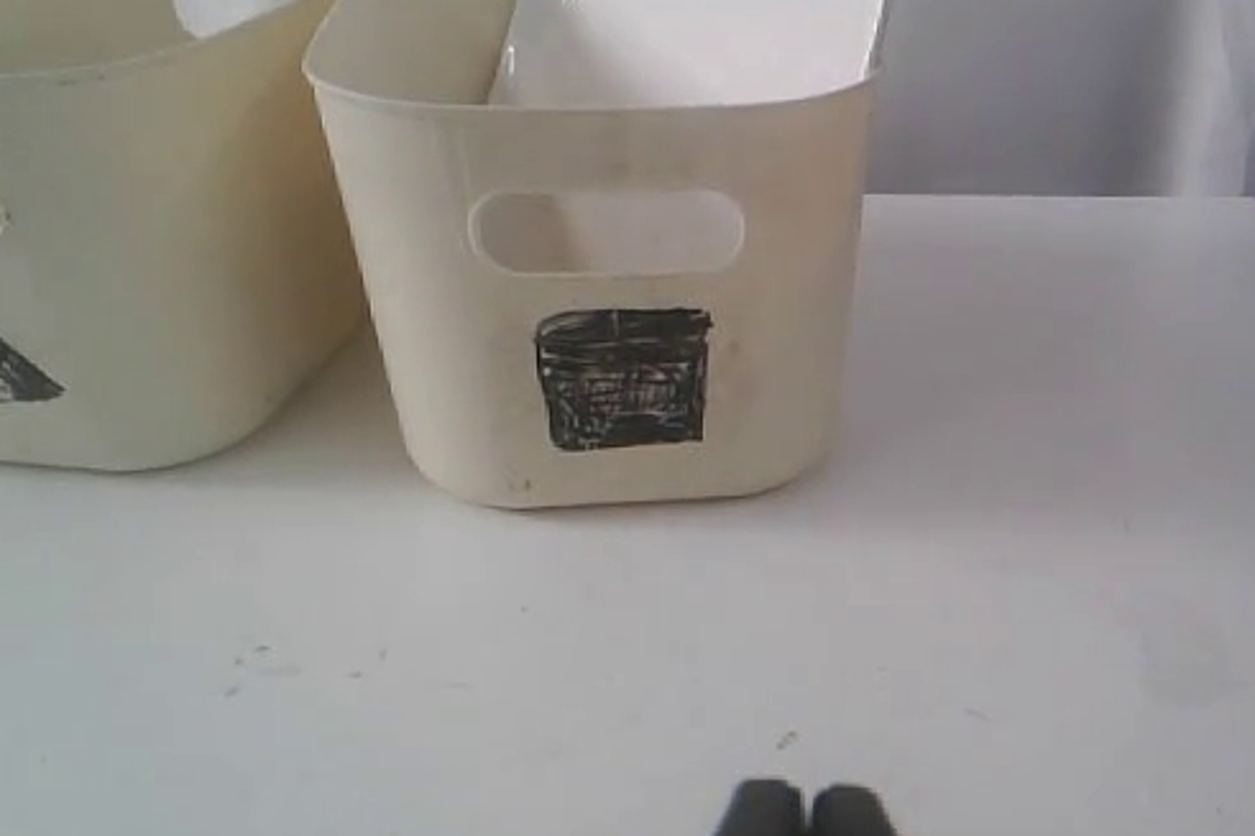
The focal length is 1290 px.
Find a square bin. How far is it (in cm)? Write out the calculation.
Location: (607, 277)
Edges: (354, 239), (857, 239)
Span in the image = 857 − 354 = 503 px
True span ≈ 15.1 cm
Depth = focal length × true span ÷ span in the image = 1290 × 15.1 ÷ 503 = 38.7 cm
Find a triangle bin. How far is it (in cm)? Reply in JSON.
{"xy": [116, 226], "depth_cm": 41.3}
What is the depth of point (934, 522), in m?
0.44
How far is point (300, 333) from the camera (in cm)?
50.1
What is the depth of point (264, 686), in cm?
37.0
